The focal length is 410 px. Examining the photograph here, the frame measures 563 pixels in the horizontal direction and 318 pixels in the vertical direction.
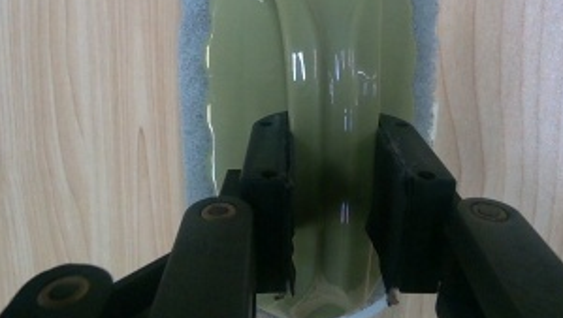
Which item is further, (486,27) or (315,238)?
(486,27)

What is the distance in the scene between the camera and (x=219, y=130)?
12.8 centimetres

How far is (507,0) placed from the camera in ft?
0.468

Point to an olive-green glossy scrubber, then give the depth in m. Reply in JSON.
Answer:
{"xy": [317, 32], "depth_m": 0.092}

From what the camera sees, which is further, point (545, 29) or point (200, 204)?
point (545, 29)

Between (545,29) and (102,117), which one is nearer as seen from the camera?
(545,29)

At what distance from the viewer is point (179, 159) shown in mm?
221

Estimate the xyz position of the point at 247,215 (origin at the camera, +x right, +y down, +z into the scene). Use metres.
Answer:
(-0.006, 0.010, 0.073)

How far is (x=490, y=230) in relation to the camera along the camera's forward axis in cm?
6.7

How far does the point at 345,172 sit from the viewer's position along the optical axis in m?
0.097

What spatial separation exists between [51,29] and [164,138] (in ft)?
0.335

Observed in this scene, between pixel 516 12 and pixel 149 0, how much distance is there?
0.170 m

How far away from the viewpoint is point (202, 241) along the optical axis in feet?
0.218

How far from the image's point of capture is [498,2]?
0.472 feet

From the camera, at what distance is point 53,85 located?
0.251m

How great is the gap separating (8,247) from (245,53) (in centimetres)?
28.4

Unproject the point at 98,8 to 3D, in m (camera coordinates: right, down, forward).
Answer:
(-0.101, -0.084, 0.224)
